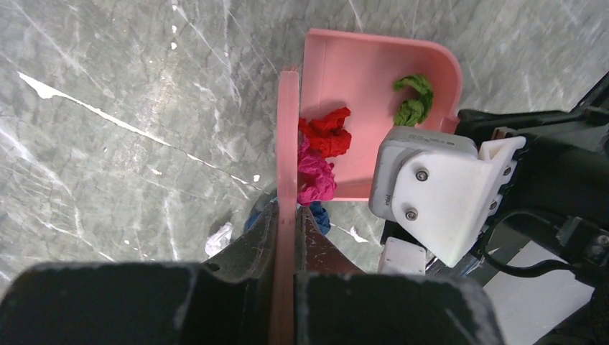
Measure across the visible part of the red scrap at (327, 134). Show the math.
True size ≈ 3.4 cm
Endpoints: (323, 117), (333, 156)
Size in the image = sqrt((333 - 323)^2 + (156 - 117)^2) = 40 px
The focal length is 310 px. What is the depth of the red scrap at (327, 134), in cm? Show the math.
Depth = focal length * true size / size in the image = 310 * 3.4 / 40 = 26.4 cm
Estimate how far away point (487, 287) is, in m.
0.442
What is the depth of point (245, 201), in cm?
28.5
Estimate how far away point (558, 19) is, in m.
0.279
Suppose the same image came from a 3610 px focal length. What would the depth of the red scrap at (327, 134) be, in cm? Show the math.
Depth = focal length * true size / size in the image = 3610 * 3.4 / 40 = 306.9 cm
